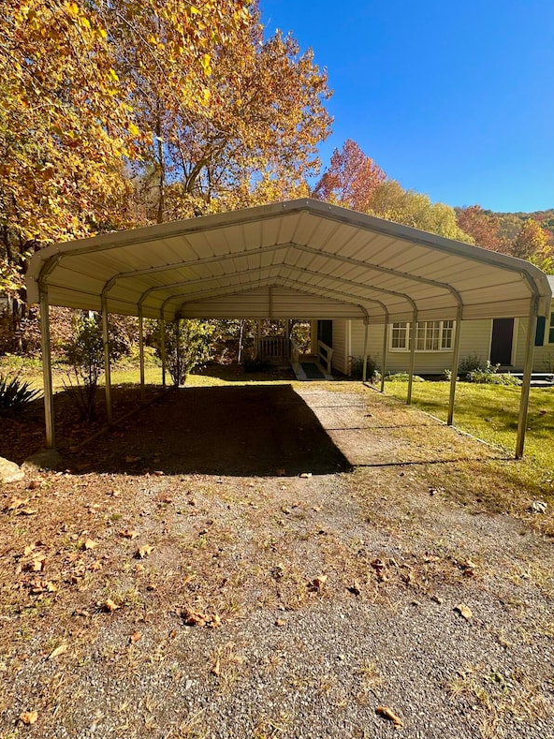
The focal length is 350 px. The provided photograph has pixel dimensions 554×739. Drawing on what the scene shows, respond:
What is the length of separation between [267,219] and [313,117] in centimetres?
1255

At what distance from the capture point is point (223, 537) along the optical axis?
9.95ft

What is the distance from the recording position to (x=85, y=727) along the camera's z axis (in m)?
1.51

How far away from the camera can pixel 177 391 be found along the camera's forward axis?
10.5 meters

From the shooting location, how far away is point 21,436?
5.32 metres

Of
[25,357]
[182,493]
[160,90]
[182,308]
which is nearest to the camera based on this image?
[182,493]

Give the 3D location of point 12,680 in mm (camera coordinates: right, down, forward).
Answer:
(-1313, 1546, 1734)

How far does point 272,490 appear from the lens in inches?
157

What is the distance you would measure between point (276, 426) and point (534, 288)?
4590 mm

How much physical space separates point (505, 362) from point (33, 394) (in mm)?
16493

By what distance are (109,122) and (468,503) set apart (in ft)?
27.2

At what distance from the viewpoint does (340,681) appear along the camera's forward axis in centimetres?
173

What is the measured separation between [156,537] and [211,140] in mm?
13420

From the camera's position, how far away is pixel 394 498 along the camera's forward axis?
3.78 metres

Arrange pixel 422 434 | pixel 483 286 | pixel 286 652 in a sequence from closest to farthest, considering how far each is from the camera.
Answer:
pixel 286 652 → pixel 483 286 → pixel 422 434

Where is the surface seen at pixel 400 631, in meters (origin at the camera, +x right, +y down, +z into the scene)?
(0.74, 1.56, 2.04)

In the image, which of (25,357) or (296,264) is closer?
(296,264)

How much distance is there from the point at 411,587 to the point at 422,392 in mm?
8370

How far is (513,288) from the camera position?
15.2ft

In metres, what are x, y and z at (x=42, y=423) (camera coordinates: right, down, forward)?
(-4.08, 0.95, 6.09)

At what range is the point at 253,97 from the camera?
39.3 ft

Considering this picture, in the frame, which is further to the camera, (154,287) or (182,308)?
(182,308)

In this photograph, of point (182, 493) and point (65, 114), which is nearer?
point (182, 493)
